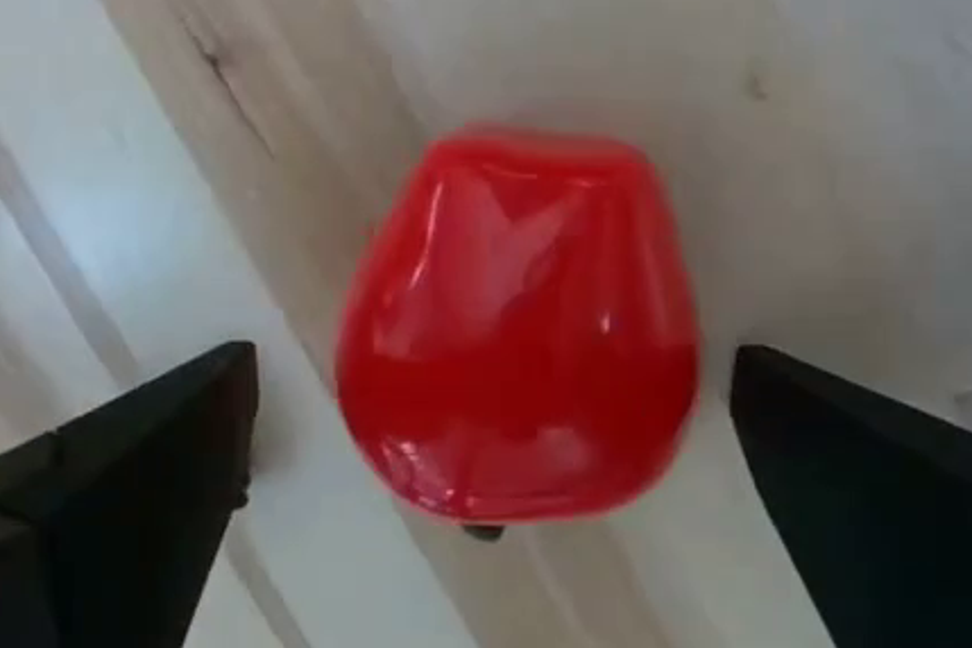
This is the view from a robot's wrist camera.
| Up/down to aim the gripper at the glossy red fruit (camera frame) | up |
